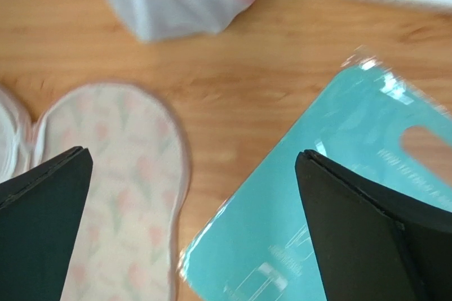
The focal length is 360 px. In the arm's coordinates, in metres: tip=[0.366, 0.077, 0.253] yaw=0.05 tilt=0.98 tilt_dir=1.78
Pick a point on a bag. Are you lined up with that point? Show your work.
Bag: at (121, 165)
Spot straight below the gripper: (248, 147)
Gap right in the image ≈ -0.147 m
Gap up in the image ≈ -0.021 m
Image right, in the arm's axes = (cos(yaw), sin(yaw)) = (cos(0.05), sin(0.05)) = (0.999, 0.050)
Image up, in the arm's axes = (-sin(yaw), cos(yaw)) = (-0.050, 0.999)
Move = gap right × image right + gap up × image up = -0.147 × (0.999, 0.050) + (-0.021) × (-0.050, 0.999) = (-0.146, -0.028) m
Goal = tip + move = (0.366, 0.077) + (-0.146, -0.028) = (0.220, 0.049) m
Distance to move = √((-0.146)² + (-0.028)²) = 0.149 m
Lined up (within 0.02 m)? 0.149 ≥ 0.02, so no
